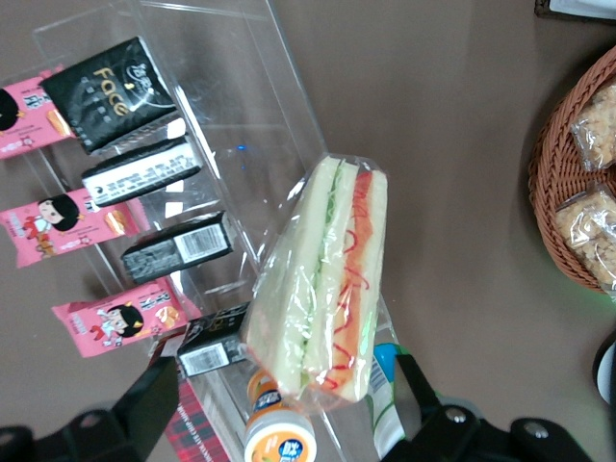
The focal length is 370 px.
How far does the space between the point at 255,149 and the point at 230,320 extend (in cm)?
18.0

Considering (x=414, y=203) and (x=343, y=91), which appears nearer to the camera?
(x=343, y=91)

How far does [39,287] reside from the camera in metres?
0.39

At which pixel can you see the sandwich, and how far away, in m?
(322, 279), 0.191 m

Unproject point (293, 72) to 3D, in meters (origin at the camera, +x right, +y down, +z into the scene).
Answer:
(-0.019, -0.159, 0.370)

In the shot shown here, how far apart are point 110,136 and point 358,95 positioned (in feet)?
0.79

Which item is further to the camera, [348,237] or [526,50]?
[526,50]

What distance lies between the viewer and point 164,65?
25.1cm

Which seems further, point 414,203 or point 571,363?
point 571,363

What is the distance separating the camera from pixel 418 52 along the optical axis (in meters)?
0.38

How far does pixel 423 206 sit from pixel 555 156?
0.450 feet

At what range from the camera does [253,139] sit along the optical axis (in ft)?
1.25

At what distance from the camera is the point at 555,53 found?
398 mm

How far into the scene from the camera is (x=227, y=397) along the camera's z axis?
1.265 feet

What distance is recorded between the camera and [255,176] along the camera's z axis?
39.0 centimetres

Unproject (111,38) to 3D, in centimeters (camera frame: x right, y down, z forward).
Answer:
(-18.6, -18.0, 34.0)

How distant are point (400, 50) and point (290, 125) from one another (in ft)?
0.45

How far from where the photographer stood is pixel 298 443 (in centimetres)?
27.4
